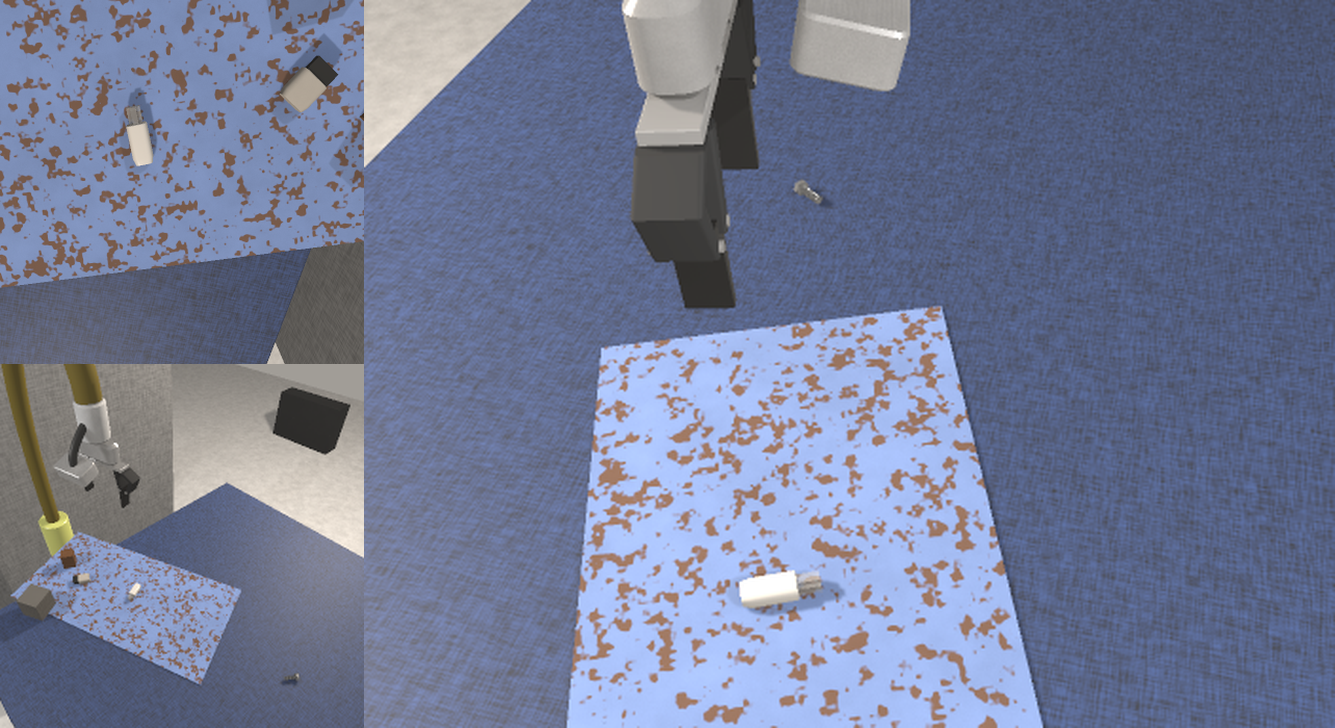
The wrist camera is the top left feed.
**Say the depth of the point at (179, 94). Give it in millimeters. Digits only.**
383

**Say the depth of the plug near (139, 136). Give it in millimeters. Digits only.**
377

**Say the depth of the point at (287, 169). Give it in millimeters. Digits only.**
409

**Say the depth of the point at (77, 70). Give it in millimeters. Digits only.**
371

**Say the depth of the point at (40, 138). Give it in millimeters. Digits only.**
385

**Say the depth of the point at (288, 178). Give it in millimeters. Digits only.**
412

